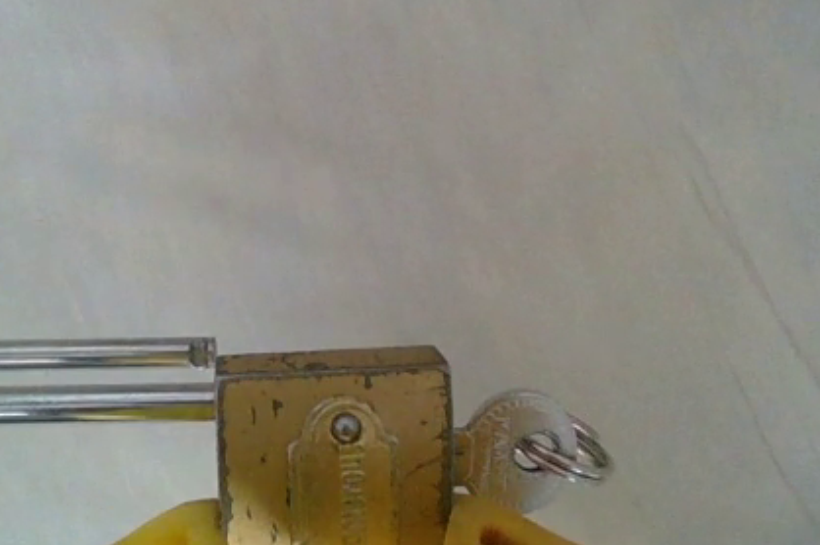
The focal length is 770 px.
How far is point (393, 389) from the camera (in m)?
0.084
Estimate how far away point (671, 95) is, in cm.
10.6
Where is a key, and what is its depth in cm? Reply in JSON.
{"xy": [522, 445], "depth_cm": 9.5}
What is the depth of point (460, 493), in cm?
9.2
